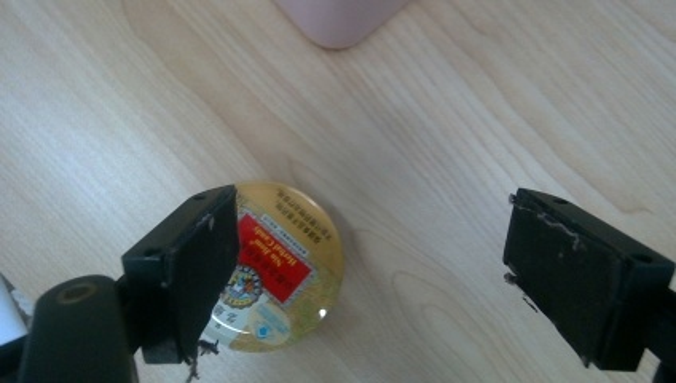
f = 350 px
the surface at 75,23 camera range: 17 centimetres
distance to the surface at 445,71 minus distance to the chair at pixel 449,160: Chair not visible
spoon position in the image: Not in frame
